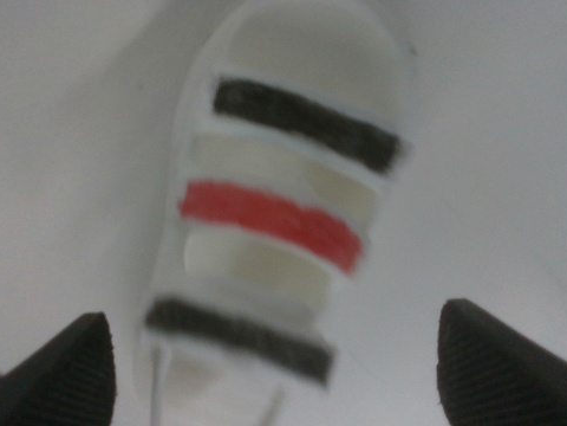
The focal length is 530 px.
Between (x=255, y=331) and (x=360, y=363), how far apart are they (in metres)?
0.059

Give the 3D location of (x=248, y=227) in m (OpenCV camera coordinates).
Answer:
(-0.007, 0.003, 0.108)

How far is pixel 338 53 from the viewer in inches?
4.80

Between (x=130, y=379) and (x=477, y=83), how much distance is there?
13.0cm

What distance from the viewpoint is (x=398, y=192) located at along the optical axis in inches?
5.52

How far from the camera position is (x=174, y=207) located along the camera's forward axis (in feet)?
0.400

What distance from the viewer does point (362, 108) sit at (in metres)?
0.117

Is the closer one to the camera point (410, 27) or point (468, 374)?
point (468, 374)

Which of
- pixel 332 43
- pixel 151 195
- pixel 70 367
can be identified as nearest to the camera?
pixel 70 367

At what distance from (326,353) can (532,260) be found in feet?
0.216

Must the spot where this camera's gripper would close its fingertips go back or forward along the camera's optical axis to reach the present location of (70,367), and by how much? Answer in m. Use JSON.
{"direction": "back", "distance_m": 0.025}

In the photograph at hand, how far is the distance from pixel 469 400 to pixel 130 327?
3.83 inches

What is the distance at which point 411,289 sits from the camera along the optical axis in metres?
0.148

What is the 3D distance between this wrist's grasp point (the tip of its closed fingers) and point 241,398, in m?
0.016

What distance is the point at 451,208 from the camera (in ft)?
0.461

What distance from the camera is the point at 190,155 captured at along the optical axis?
0.113 m

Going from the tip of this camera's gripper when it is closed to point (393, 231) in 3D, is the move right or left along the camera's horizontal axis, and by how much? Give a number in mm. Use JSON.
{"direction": "right", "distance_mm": 29}

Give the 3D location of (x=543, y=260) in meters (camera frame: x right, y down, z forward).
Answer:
(0.068, 0.013, 0.143)

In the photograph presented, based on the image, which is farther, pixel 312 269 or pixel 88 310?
pixel 88 310

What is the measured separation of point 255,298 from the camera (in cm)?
11.2

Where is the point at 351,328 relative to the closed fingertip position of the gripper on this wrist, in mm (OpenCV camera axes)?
(19, 4, 35)

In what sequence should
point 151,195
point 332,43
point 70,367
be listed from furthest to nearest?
point 151,195 → point 332,43 → point 70,367

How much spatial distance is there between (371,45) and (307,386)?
0.254 ft

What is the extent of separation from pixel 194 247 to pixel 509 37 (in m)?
0.088

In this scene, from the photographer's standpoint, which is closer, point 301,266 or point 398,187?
point 301,266

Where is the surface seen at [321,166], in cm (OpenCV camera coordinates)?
(0.8, -1.0, 11.1)

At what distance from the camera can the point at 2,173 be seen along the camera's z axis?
0.146m
